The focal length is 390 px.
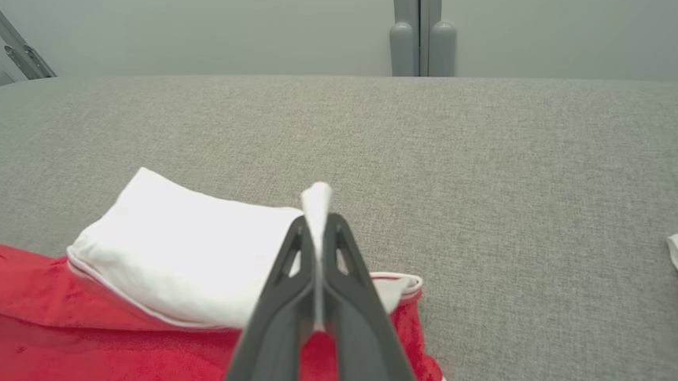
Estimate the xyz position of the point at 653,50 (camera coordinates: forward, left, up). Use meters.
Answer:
(0.555, -0.428, 0.191)

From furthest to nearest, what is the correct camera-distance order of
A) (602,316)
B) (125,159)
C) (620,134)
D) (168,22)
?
(168,22)
(125,159)
(620,134)
(602,316)

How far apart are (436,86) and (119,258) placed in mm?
284

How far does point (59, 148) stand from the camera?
0.36m

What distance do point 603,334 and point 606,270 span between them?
35 millimetres

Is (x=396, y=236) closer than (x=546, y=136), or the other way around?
(x=396, y=236)

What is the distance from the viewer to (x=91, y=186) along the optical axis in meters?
0.31

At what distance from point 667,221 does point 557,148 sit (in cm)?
7.3

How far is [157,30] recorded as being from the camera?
0.79 meters

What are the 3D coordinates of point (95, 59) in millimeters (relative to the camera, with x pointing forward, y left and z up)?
(923, 610, 331)

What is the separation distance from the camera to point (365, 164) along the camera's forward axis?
0.28 metres

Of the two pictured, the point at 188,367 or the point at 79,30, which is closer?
the point at 188,367

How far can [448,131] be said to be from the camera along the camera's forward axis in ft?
0.96

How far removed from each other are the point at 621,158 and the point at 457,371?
17.4 centimetres

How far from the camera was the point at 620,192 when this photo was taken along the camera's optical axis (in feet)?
0.78

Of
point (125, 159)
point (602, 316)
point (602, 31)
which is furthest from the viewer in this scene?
point (602, 31)

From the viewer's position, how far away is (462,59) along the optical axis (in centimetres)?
66.0

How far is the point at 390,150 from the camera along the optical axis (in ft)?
0.94

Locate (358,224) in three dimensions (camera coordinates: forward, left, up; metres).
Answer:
(0.244, -0.012, -0.021)

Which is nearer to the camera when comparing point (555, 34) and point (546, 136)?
point (546, 136)

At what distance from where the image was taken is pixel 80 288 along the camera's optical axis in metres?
0.17

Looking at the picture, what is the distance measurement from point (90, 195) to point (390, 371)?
1.060ft

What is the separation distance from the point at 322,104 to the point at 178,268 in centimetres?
22.8
